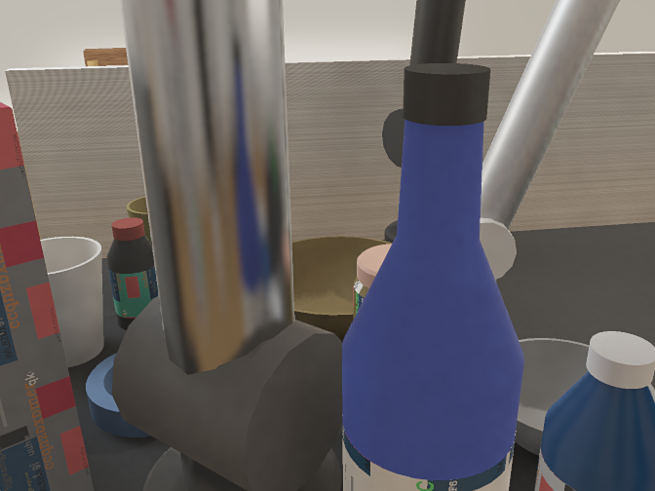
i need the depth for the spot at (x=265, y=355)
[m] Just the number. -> 0.327
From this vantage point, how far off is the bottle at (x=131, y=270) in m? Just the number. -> 0.619
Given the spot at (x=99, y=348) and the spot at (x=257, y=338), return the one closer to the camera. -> spot at (x=257, y=338)
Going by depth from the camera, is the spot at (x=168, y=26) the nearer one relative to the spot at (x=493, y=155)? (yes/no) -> Yes
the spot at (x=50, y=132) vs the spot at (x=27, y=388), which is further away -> spot at (x=50, y=132)
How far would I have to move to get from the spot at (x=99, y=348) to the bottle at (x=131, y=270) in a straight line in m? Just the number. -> 0.080
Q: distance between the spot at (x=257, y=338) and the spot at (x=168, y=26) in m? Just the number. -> 0.159
